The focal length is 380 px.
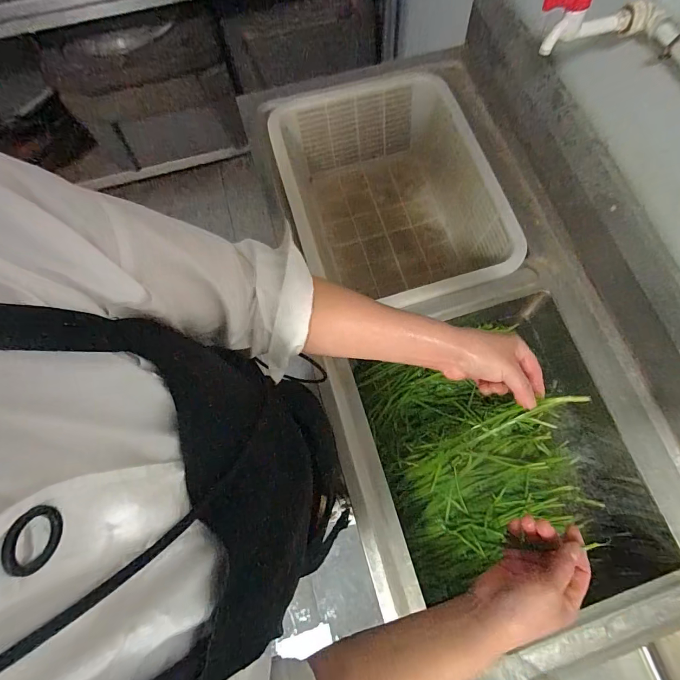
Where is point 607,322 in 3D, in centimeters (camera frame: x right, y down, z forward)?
(53.4, -3.5, 71.1)

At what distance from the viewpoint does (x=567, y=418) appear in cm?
76.9

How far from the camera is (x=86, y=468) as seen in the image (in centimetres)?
17.9

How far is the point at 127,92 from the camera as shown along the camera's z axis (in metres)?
1.99

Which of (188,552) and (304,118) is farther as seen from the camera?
(304,118)

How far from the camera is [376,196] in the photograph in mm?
1239

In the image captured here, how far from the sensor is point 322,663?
0.36 m

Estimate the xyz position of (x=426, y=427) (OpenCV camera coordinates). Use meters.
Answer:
(0.196, 0.196, 0.824)

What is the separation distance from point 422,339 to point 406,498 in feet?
1.69

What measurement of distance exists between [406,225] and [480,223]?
0.785 feet

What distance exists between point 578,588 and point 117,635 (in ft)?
1.27

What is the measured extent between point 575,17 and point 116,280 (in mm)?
732

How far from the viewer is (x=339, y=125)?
123.0 centimetres

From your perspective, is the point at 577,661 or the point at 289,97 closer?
the point at 577,661

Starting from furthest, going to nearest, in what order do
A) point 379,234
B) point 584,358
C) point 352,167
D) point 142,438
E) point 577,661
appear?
point 352,167 → point 379,234 → point 584,358 → point 577,661 → point 142,438

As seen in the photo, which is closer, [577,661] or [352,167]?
[577,661]

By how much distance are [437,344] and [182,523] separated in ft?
0.89

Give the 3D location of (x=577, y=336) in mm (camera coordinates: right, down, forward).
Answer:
(490, -7, 738)

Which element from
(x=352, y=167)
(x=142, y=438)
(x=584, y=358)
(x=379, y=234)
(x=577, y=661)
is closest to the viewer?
(x=142, y=438)

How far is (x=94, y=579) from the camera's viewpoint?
0.580 ft

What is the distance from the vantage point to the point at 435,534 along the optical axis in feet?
2.48

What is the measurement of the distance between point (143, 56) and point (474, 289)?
2350mm

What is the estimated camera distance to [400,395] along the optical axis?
84.6 centimetres
